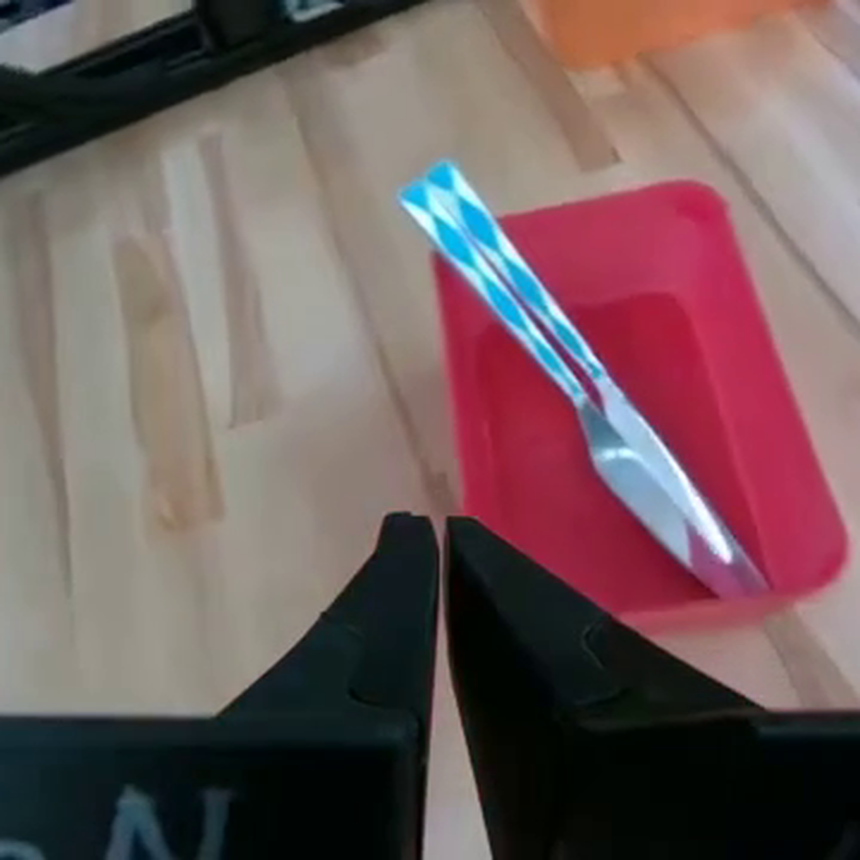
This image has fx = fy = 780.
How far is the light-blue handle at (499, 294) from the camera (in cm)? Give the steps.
Actual span: about 12.3 cm
Edges: (408, 184), (586, 400)
Span in pixels = sqrt((586 - 408)^2 + (400 - 184)^2) = 280 px
Depth = focal length * actual span / span in pixels = 780 * 12.3 / 280 = 34.3 cm
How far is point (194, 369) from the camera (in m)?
0.44
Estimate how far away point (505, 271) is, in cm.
34.0
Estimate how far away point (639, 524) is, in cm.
33.6
